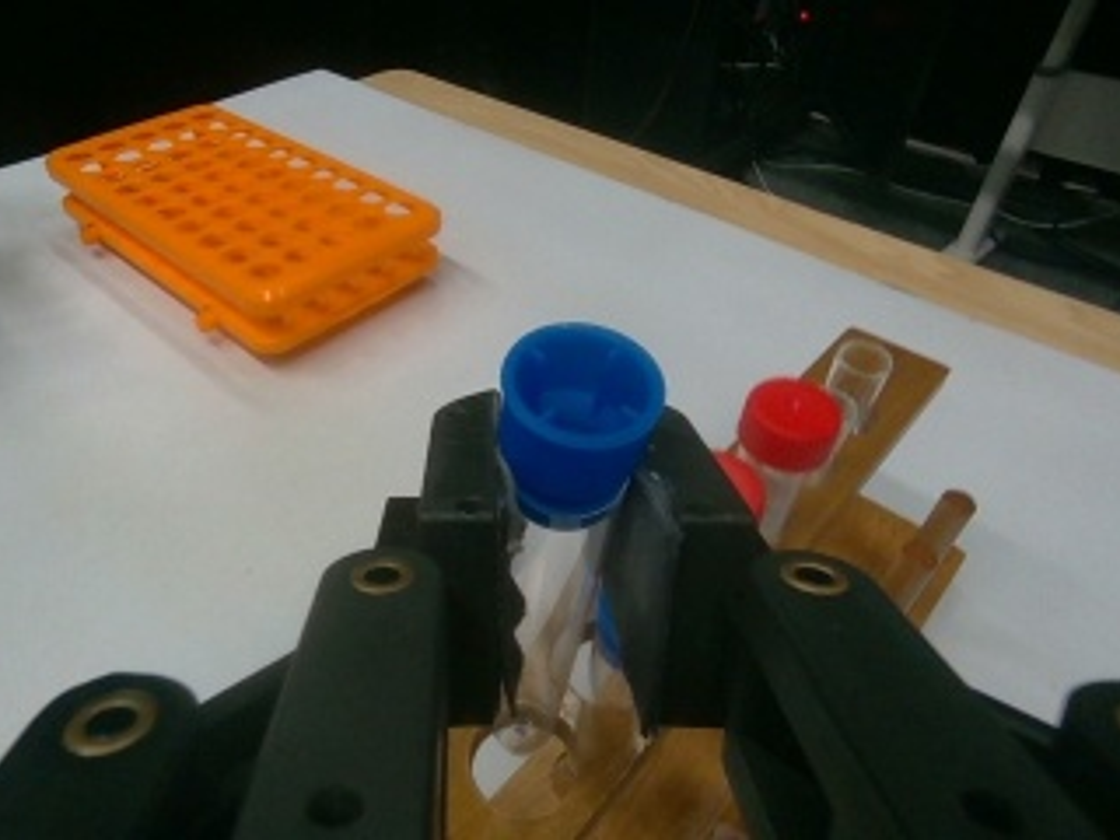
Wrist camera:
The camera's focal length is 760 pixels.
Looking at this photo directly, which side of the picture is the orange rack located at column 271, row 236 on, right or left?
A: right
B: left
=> B
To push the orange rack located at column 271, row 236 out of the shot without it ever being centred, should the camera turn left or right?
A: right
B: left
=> A
